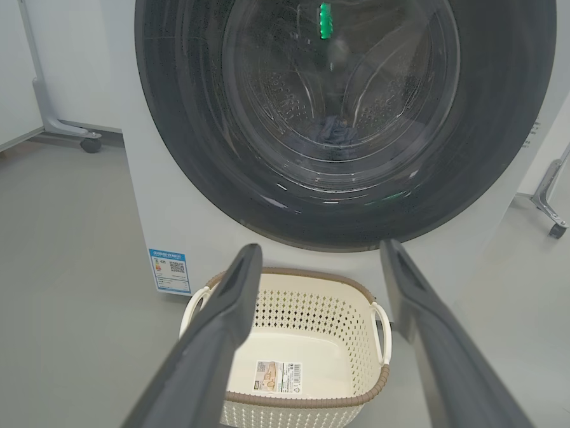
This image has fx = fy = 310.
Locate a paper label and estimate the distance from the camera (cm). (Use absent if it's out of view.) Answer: x=278, y=376, 53 cm
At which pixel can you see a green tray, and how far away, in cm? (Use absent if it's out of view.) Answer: absent
